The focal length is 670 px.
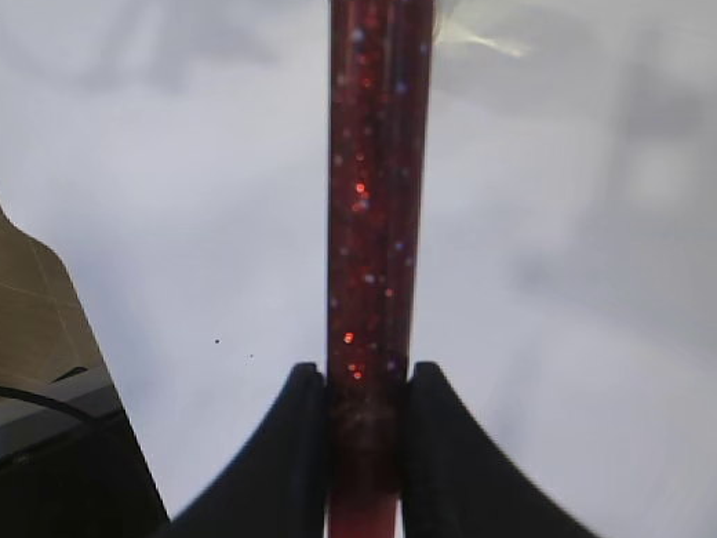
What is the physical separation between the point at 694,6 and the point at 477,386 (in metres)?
0.26

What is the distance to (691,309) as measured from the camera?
36.6cm

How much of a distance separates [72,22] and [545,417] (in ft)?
1.36

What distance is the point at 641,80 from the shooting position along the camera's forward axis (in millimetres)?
394

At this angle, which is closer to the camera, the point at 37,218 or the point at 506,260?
the point at 506,260

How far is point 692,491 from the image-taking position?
351mm

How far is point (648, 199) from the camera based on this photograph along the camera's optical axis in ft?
1.25

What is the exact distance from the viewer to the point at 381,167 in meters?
0.09

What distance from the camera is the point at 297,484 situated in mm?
82

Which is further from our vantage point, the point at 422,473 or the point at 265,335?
the point at 265,335

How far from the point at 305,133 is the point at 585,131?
0.17 m

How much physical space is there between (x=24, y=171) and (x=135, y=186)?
3.37 inches

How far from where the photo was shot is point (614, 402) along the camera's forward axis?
366 mm

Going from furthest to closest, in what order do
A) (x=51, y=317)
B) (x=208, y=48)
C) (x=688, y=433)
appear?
(x=51, y=317), (x=208, y=48), (x=688, y=433)

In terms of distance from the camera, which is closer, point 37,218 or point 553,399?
point 553,399

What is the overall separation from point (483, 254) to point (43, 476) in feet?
1.64

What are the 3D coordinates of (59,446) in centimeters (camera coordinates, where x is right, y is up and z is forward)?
(-30.5, -18.1, 71.1)

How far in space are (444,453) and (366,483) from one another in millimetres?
26

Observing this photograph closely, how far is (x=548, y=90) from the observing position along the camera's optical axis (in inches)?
15.93

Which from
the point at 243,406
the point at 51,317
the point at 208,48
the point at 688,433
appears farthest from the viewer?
the point at 51,317

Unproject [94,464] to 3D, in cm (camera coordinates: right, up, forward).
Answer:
(-27.3, -20.1, 71.8)

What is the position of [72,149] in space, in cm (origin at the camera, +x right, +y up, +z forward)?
(-19.5, 8.2, 46.5)

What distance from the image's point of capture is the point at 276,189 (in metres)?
0.43
